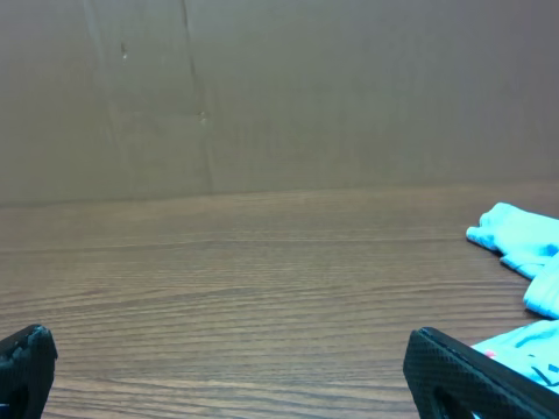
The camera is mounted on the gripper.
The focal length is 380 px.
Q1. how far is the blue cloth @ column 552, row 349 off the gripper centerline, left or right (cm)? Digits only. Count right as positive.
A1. 24.7

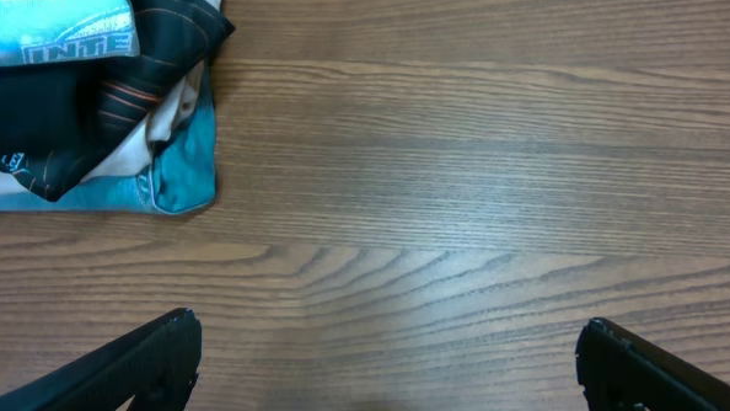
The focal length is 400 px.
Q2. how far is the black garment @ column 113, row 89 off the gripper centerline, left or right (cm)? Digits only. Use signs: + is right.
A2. -16.7

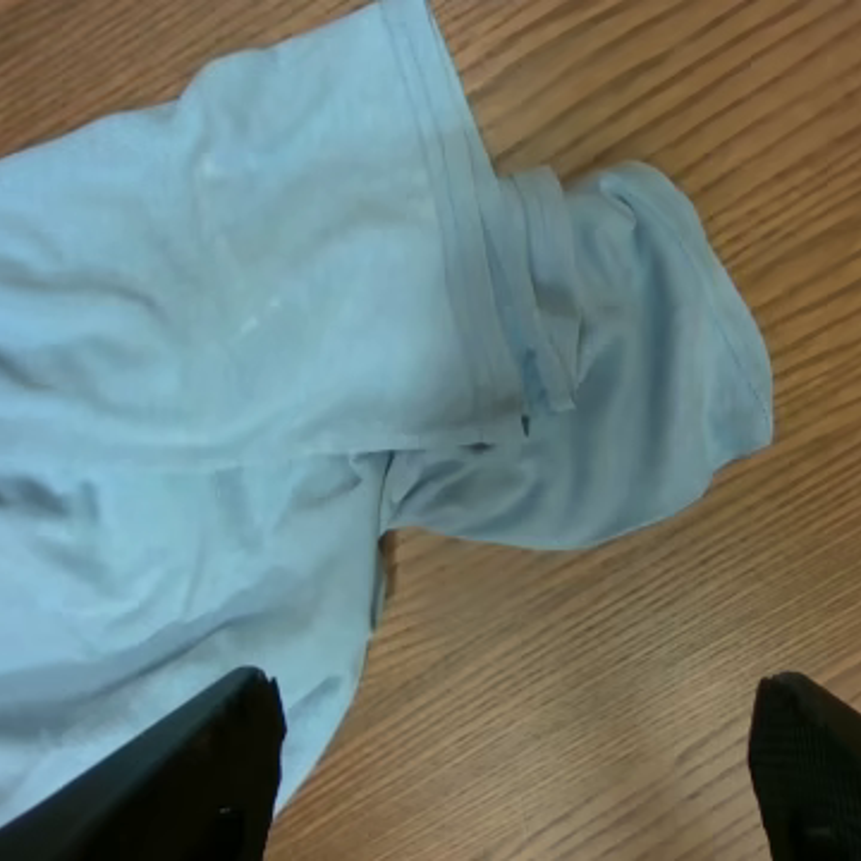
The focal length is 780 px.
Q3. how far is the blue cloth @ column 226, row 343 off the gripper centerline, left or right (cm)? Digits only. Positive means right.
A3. -10.9

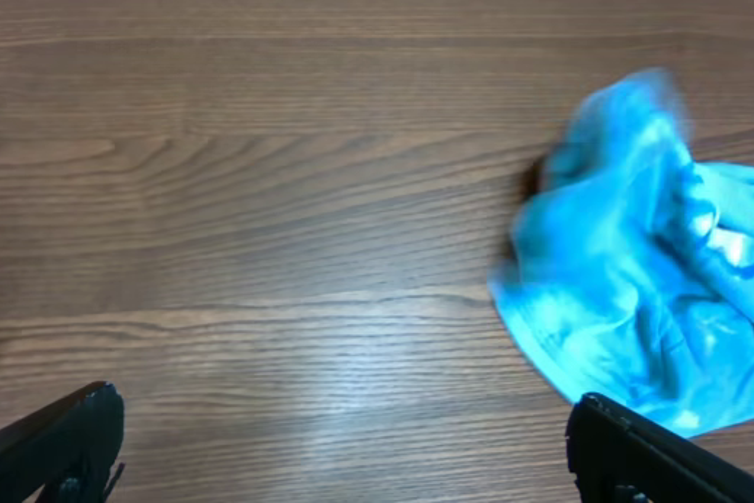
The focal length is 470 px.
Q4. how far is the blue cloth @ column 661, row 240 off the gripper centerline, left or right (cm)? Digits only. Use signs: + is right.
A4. 21.5

